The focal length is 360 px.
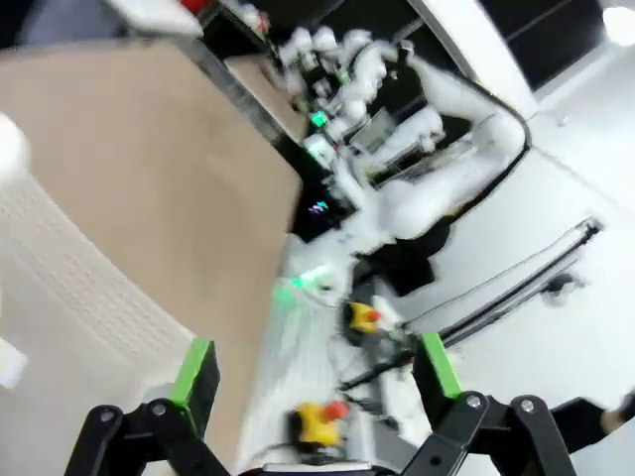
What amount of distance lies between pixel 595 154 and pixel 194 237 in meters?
3.993

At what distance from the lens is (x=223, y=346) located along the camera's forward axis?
0.428 metres

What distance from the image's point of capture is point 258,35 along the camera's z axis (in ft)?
12.357

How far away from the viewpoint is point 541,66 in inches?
158.21

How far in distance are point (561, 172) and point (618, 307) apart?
179.9 cm

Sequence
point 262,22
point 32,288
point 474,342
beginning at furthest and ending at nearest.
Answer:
1. point 262,22
2. point 474,342
3. point 32,288

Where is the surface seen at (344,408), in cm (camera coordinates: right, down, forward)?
(5.6, 31.3, 63.8)

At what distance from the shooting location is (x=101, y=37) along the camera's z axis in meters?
2.337

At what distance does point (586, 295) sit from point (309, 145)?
2299mm

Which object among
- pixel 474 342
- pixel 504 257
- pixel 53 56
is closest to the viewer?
pixel 53 56

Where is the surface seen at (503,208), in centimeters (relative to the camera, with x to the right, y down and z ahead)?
(200.0, -38.2, 345.9)

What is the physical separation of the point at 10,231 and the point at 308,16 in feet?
15.596

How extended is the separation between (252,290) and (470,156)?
25.61 inches

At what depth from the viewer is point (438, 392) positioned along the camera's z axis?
10.8 cm

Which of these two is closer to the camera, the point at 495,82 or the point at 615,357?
the point at 615,357

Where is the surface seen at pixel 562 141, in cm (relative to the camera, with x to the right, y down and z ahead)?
(287.5, -120.6, 337.8)

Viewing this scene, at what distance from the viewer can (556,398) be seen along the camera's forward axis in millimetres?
1837

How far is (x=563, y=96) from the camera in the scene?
3.833 meters

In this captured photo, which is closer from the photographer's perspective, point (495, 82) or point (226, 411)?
point (226, 411)

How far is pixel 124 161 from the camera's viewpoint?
1.497ft

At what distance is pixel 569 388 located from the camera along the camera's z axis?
1.813 metres

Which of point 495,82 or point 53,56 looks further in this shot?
point 495,82

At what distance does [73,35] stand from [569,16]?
6.006 m
